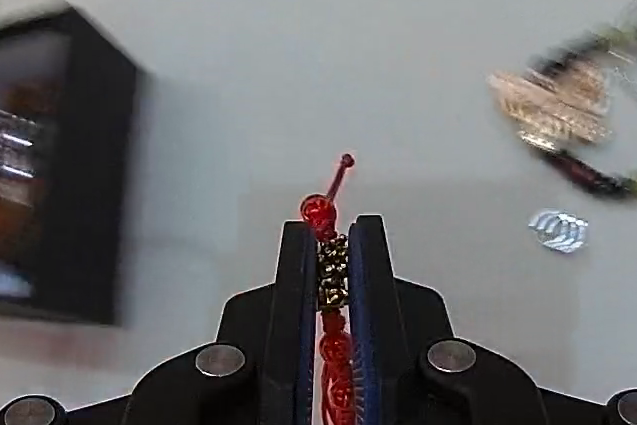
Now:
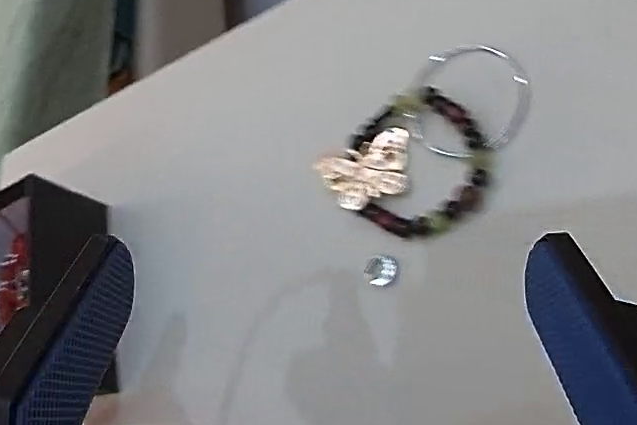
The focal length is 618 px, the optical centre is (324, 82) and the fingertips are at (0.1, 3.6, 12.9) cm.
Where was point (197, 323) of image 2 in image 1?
[240, 255]
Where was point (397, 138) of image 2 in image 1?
[600, 77]
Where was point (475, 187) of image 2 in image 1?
out of view
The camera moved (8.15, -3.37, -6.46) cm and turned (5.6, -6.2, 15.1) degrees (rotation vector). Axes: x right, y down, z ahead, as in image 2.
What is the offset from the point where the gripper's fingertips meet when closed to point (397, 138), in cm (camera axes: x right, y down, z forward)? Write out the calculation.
In image 1: (600, 77)
Lens distortion: large, but it has little effect on this depth
With the camera's turn undone = (600, 77) rotated by (-5.6, 6.2, -15.1) degrees = (680, 53)
Parallax in x = 680 − 397 = 283 px
Pixels from centre = 680 − 324 = 356 px
Depth = (focal length × move right − pixels from centre × move ahead) / parallax = (618 × 8.15 − 356 × (-6.46)) / 283 = (5036.7 − (-2299.76)) / 283 = 7336.46 / 283 = 25.9 cm
Right of the camera = (x − centre x) × depth / focal length = (397 − 324) × 25.9 / 618 = 3.1 cm
Down from the camera = (y − centre y) × depth / focal length = (138 − 82) × 25.9 / 618 = 2.3 cm
Offset = (right, down, depth) − fingertips = (3.1, 2.3, 25.9) − (0.1, 3.6, 12.9) = (3.0, -1.3, 13.0) cm
Between the fingers? no
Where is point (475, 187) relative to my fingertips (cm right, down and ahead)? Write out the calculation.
In image 1: out of view, so can't triangulate
Depth ≈ 23.3 cm
Right of the camera ≈ 5.9 cm
Down from the camera ≈ 4.1 cm
Offset = (right, down, depth) − fingertips = (5.9, 4.1, 23.3) − (0.1, 3.6, 12.9) = (5.8, 0.5, 10.4) cm
Between the fingers? no
